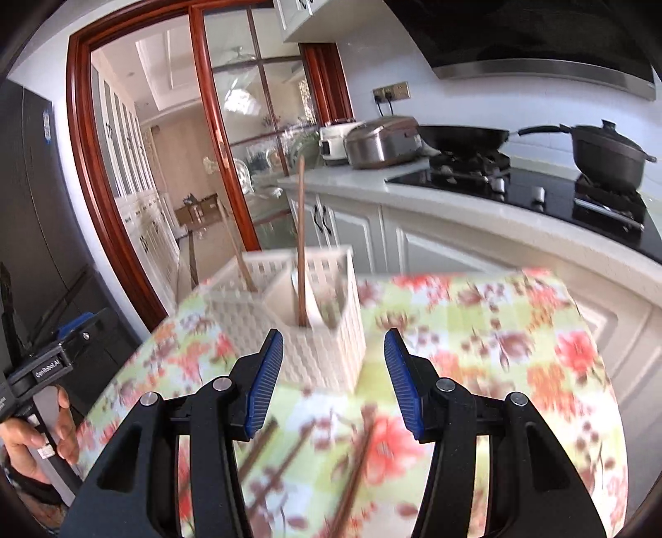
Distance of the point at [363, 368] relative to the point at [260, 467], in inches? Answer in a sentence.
In the real scene, the point at [260, 467] and the point at [363, 368] are separated by 6.9 in, point to point.
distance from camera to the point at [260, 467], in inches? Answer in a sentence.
The depth at the point at [260, 467] is 8.1 in.
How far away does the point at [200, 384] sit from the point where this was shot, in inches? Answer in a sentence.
The depth of the point at [200, 384] is 12.7 in.
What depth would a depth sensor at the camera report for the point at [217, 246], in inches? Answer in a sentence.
In camera coordinates, the point at [217, 246] has a depth of 126.5 in.
